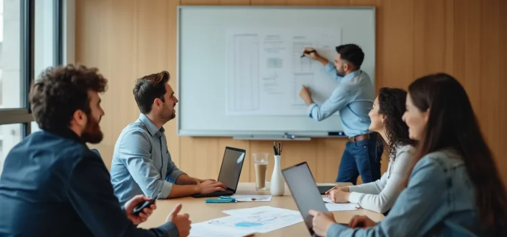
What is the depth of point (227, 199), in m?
2.362
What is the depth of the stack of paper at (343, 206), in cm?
229.1
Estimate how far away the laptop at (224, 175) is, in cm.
261.7
